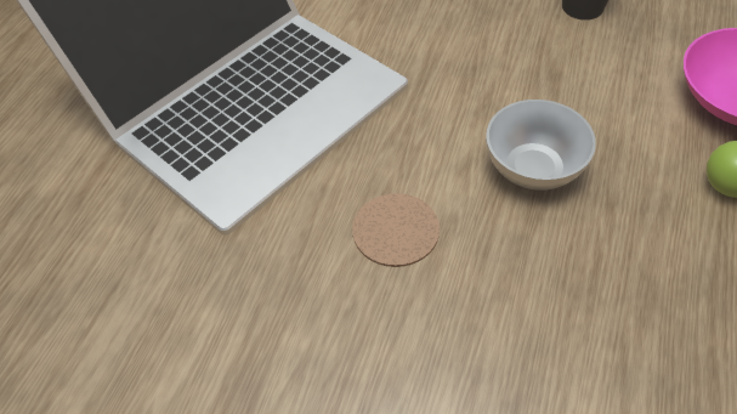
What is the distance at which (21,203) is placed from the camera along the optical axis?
2.614ft

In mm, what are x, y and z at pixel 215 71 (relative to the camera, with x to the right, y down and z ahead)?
(-195, -173, 895)

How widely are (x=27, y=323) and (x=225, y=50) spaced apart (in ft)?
1.32

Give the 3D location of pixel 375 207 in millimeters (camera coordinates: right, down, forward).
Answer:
(8, 0, 764)

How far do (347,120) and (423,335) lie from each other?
0.28 m

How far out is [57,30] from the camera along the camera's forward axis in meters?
0.77

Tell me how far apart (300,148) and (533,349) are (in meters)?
0.34

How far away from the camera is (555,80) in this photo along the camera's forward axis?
87.1 cm

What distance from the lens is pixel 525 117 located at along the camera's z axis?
0.80m

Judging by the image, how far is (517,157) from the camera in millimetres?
796

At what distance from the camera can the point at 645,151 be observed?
0.80 m

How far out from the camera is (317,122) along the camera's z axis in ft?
2.73

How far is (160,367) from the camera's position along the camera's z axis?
0.67m

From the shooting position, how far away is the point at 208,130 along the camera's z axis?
0.83 meters

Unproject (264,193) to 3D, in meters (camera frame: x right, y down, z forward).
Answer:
(-0.114, -0.015, 0.772)
